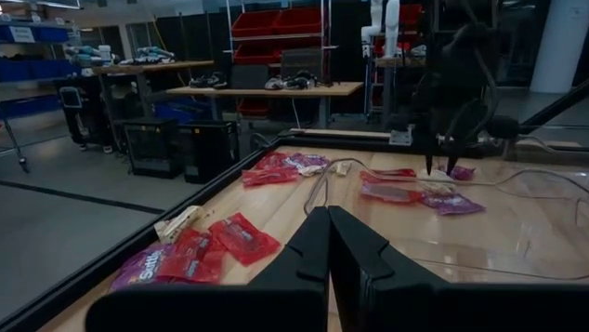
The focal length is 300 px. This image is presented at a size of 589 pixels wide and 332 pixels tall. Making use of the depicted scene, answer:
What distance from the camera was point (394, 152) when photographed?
720 millimetres

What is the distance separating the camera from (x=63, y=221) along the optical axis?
211.2cm

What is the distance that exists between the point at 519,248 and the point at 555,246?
4.5cm

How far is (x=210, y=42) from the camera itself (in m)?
4.17

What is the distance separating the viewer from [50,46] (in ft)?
12.80

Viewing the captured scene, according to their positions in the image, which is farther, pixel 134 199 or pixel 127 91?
pixel 127 91

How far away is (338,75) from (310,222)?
3828 millimetres

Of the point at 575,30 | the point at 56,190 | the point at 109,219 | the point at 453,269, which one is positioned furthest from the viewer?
the point at 575,30

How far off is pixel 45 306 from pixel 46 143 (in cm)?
486.5

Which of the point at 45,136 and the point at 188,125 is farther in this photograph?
the point at 45,136

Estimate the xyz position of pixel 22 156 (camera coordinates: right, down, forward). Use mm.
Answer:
(-2861, -96, 3157)

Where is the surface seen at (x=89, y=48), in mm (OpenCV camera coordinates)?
(-2228, -1272, 3269)

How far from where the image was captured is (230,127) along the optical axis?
2567mm

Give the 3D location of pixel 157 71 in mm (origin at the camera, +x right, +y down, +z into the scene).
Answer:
(-1548, -1069, 3405)

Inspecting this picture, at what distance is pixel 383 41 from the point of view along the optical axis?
2826 millimetres

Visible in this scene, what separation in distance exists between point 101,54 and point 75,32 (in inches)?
57.19

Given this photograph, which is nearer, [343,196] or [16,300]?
[343,196]

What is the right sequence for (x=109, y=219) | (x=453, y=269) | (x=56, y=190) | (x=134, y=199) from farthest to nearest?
1. (x=56, y=190)
2. (x=134, y=199)
3. (x=109, y=219)
4. (x=453, y=269)

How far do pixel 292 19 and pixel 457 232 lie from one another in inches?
143.26

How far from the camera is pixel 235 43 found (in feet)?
12.09

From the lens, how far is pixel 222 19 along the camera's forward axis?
4.12m

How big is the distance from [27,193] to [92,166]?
2.104ft

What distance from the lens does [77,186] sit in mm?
2695
